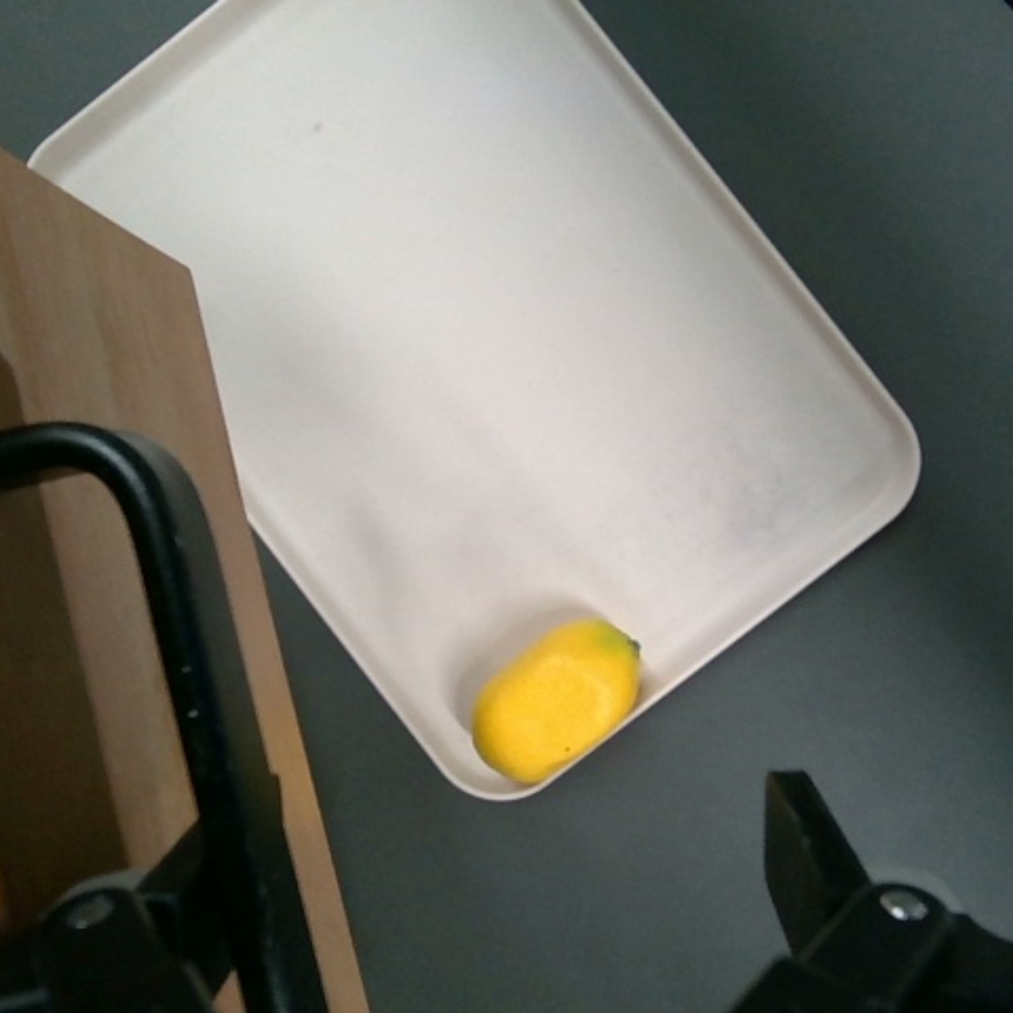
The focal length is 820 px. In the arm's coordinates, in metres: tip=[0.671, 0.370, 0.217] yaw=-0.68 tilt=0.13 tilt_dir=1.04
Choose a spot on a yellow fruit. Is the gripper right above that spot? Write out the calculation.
Yellow fruit: at (556, 703)
Going straight down, the gripper lands at: (559, 630)
Offset right in the image ≈ -0.002 m
Offset up in the image ≈ -0.028 m
Image right, in the arm's axes = (cos(yaw), sin(yaw)) = (cos(-0.68), sin(-0.68)) = (0.778, -0.629)
Image up, in the arm's axes = (-sin(yaw), cos(yaw)) = (0.629, 0.778)
Move = offset right × image right + offset up × image up = -0.002 × (0.778, -0.629) + (-0.028) × (0.629, 0.778) = (-0.019, -0.021) m
New position = tip + move = (0.671, 0.370) + (-0.019, -0.021) = (0.652, 0.349) m
Length of the move = √((-0.019)² + (-0.021)²) = 0.028 m
Lined up (within 0.02 m)? 0.028 ≥ 0.02, so no
